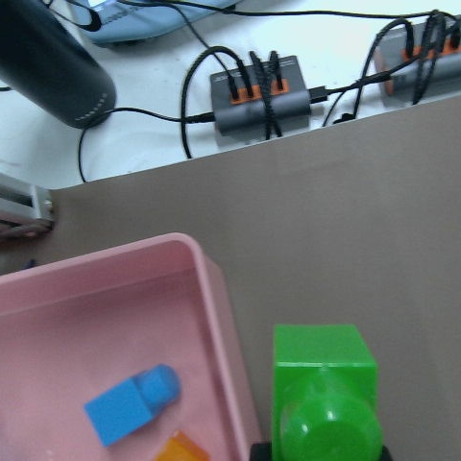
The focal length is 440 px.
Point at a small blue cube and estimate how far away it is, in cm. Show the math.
Position in the image: (133, 402)
Opposite edges: (122, 381), (147, 422)
Size in pixels = sqrt((147 - 122)^2 + (422 - 381)^2) = 48 px
True size: about 3.2 cm
Depth = focal length * true size / size in pixels = 440 * 3.2 / 48 = 29.3 cm
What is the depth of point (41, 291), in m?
0.292
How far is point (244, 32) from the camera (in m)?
0.480
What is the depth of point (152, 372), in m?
0.305
